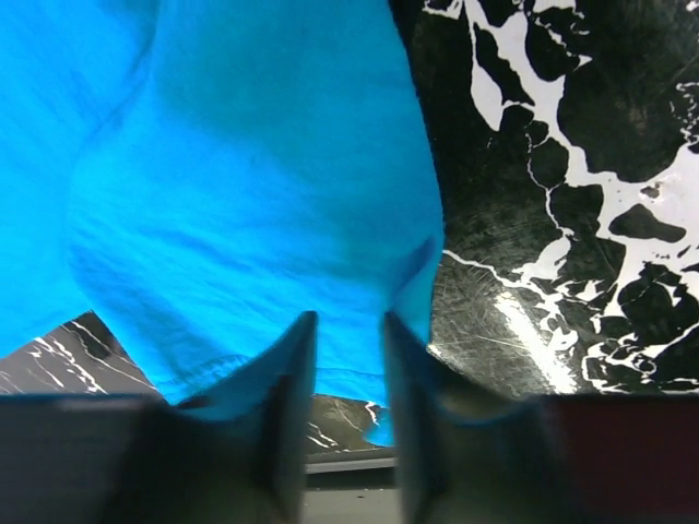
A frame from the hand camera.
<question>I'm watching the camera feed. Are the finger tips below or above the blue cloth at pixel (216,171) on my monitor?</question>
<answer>below</answer>
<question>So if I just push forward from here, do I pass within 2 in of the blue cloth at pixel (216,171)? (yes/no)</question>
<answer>no</answer>
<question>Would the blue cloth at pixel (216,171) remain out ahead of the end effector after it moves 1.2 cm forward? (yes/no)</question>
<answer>yes</answer>
